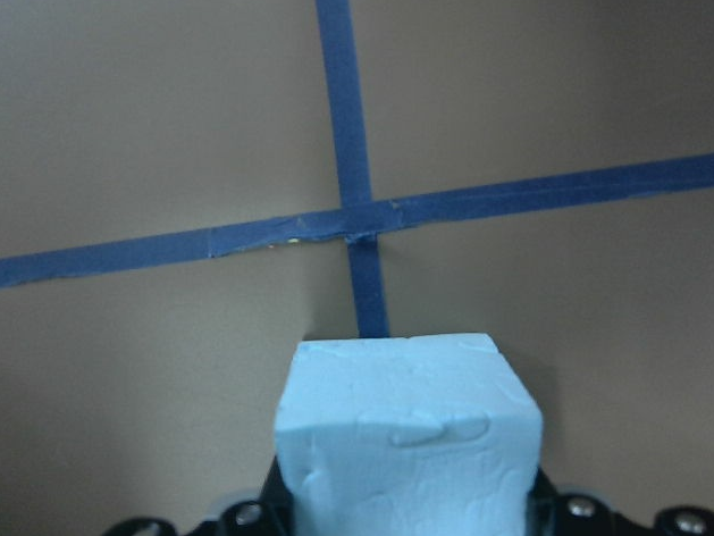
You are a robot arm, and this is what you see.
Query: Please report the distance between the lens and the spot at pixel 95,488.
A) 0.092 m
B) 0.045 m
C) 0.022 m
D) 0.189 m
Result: D
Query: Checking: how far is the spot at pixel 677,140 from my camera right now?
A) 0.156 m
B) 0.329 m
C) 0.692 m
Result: A
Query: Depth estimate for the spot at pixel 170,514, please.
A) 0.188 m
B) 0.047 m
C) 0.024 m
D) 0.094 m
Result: A
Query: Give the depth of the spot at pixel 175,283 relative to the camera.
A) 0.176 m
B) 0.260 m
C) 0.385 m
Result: A
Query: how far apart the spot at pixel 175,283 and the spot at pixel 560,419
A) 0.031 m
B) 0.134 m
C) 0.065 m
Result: B
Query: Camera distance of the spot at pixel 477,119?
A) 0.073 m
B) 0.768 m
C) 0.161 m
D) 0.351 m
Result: C
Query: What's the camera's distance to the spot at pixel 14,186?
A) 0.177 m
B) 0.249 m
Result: A
